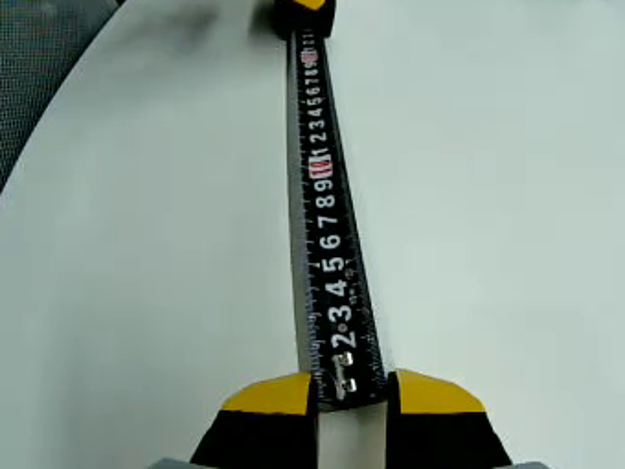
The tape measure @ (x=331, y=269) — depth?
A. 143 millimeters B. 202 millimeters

A. 143 millimeters

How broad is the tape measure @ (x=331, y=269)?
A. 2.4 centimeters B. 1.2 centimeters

A. 2.4 centimeters

